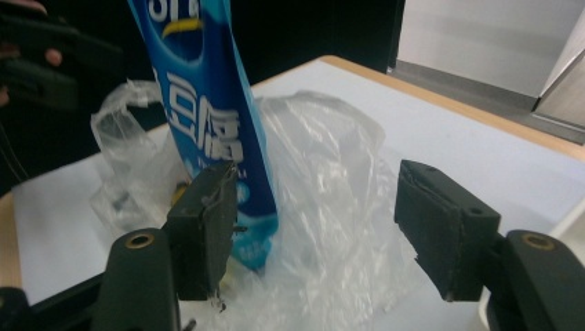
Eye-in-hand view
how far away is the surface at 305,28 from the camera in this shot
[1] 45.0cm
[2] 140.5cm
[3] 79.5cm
[2]
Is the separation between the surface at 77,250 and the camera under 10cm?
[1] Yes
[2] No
[2]
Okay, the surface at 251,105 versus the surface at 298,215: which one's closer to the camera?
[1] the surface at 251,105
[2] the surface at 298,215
[1]
